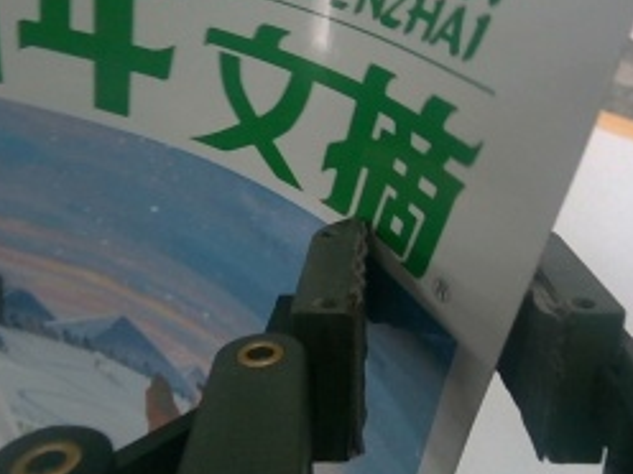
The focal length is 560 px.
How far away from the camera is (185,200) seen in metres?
0.15

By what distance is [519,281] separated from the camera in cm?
7.7

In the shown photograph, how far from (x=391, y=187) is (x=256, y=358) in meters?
0.04

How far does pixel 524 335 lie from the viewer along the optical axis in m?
0.08

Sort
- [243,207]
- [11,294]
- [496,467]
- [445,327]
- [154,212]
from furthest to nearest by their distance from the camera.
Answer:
1. [496,467]
2. [11,294]
3. [154,212]
4. [243,207]
5. [445,327]

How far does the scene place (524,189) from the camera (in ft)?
0.24

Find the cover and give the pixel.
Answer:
(159,118)

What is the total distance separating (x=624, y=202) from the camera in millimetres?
344

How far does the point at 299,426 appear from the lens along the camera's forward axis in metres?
0.06

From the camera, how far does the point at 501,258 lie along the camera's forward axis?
0.08 m

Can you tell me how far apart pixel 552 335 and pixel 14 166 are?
15.6 cm

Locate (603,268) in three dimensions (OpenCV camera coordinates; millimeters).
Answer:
(169, 19, 309)

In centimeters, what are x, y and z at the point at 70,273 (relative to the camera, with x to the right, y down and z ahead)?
(-7.6, 1.1, 18.3)

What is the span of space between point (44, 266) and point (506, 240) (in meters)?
0.15

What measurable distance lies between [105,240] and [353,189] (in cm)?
9.7

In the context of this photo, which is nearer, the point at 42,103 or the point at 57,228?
the point at 42,103

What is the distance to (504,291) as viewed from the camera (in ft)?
0.26

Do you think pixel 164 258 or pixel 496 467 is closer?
pixel 164 258
